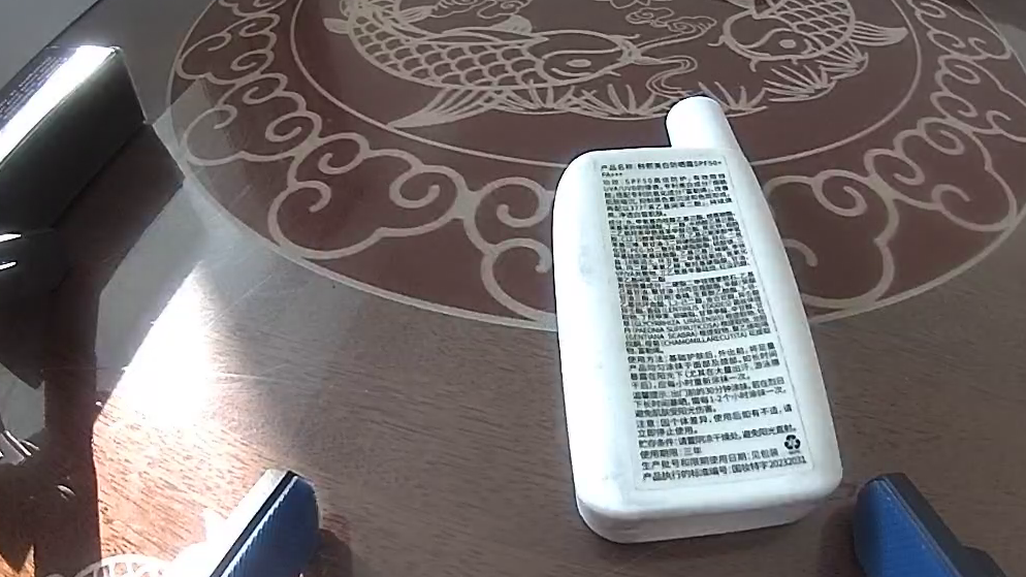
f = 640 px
How wide is the white bottle at <700, 422> where the fingers would close on it in centimeters? Just the number. 4.8
Camera distance of the white bottle at <700, 422> in centimeters? Just the number. 10.6
